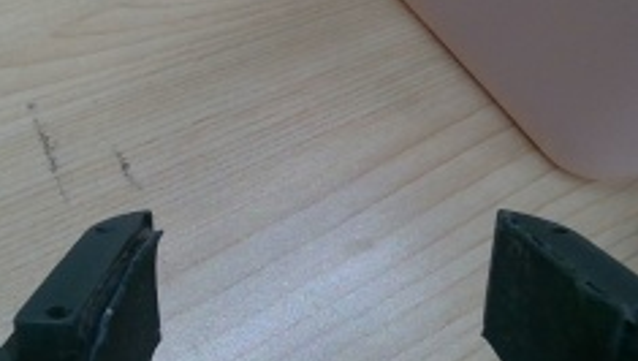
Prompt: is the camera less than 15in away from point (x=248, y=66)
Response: Yes

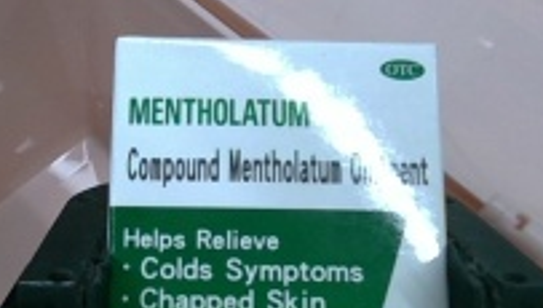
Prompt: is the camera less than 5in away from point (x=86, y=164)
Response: No

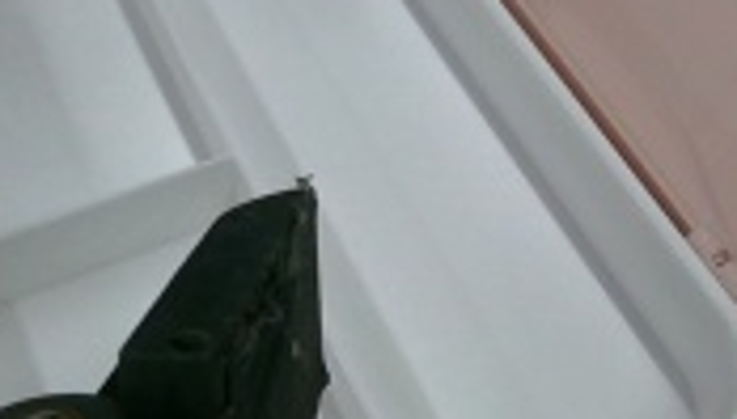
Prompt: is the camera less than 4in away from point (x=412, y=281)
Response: No

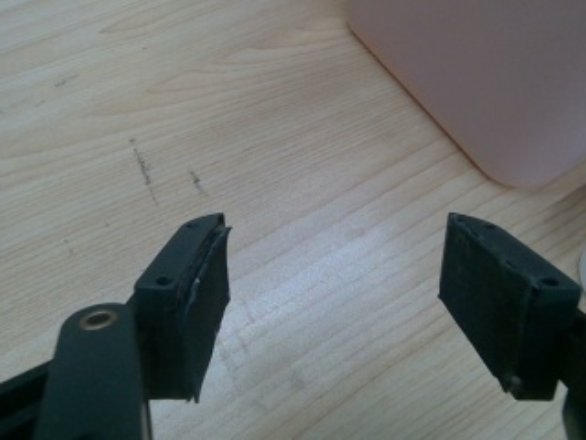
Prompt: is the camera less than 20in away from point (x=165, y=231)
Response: Yes

